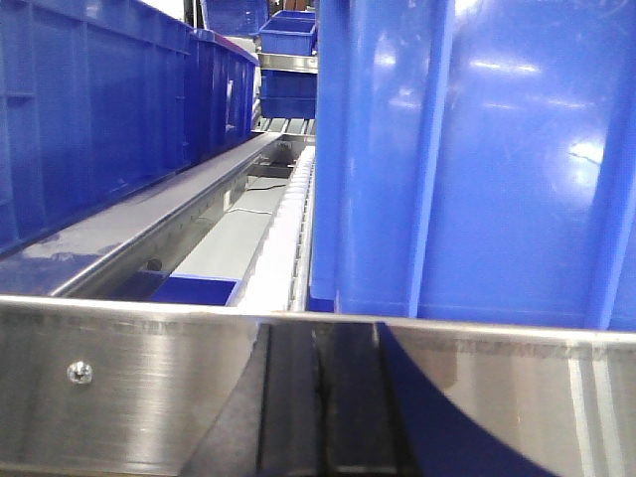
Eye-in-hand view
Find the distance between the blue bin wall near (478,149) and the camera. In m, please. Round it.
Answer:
about 0.18 meters
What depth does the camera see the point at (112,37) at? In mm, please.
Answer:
about 376 millimeters
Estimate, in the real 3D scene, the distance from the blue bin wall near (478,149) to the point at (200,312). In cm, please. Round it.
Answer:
about 12 centimeters
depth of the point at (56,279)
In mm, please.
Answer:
about 232 millimeters
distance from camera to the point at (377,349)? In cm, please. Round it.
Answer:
about 10 centimeters
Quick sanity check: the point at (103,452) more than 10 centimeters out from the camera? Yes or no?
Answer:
yes
